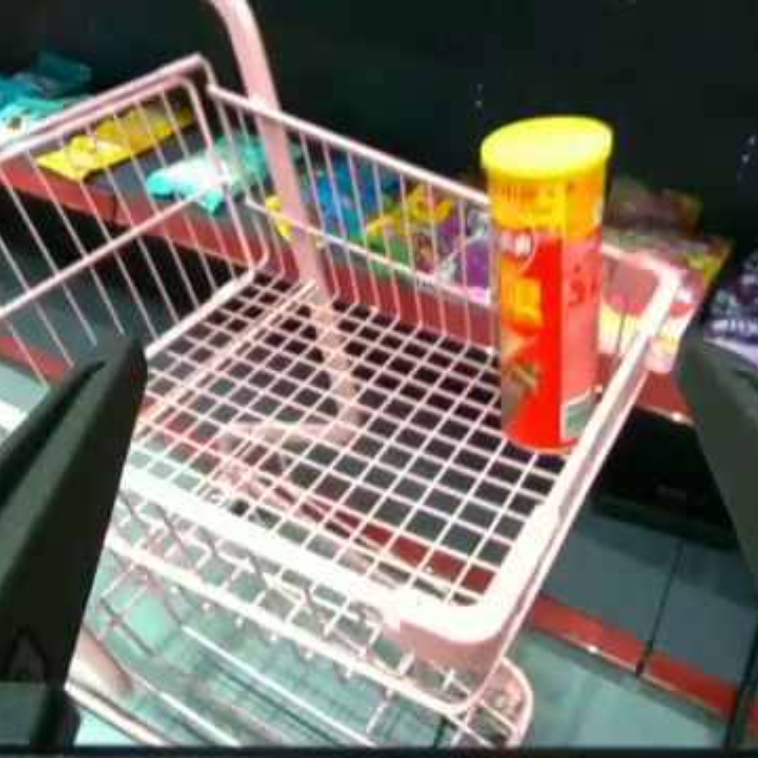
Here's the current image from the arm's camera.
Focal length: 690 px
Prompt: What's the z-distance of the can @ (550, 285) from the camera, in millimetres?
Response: 402

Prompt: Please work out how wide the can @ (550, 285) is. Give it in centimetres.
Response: 6.2

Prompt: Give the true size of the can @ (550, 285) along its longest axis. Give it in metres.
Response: 0.217

